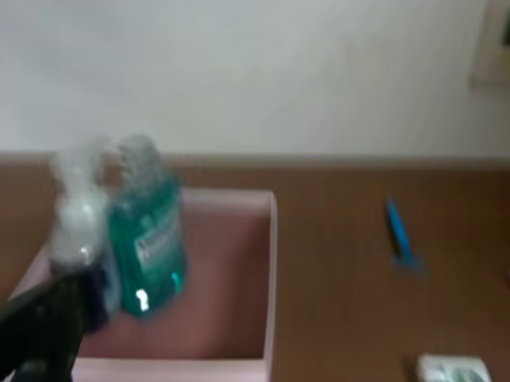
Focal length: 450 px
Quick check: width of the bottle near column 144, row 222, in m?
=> roughly 0.063 m
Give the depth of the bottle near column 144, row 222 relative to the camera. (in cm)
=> roughly 37.9 cm
